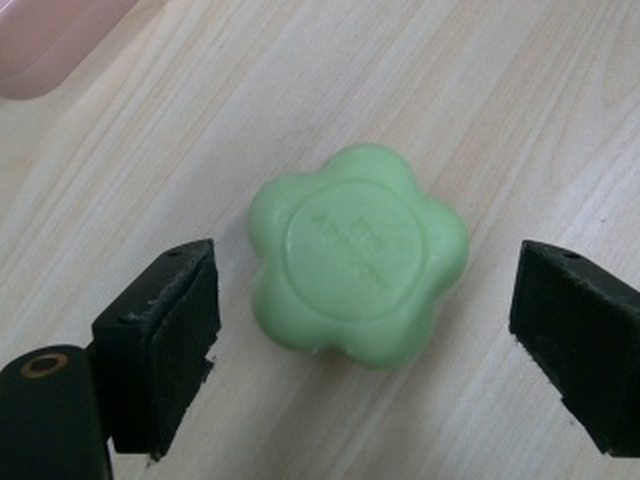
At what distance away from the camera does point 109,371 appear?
0.067 m

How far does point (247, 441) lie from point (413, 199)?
9.7cm

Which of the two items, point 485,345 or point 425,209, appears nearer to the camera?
point 425,209

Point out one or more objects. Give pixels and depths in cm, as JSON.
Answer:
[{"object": "pink slotted soap dish", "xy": [15, 39], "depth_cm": 14.7}, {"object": "green flower-shaped soap", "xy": [359, 253], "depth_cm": 11.6}]

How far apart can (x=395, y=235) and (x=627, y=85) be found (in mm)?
118

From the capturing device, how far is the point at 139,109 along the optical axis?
0.167 metres

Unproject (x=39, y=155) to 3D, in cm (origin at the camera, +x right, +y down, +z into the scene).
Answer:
(-10.7, -3.2, 16.7)

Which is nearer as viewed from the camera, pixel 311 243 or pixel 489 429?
pixel 311 243

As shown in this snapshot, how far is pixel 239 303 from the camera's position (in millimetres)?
153

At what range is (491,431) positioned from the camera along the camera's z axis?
14.2cm

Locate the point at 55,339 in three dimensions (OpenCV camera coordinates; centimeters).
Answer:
(-9.4, 3.5, 15.5)

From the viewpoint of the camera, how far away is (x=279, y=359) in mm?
149

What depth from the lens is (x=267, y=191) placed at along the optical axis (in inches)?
4.88

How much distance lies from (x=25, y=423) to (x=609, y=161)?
0.590ft

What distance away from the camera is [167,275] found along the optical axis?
0.080 metres

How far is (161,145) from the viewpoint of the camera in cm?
16.4

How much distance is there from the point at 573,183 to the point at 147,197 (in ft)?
0.507
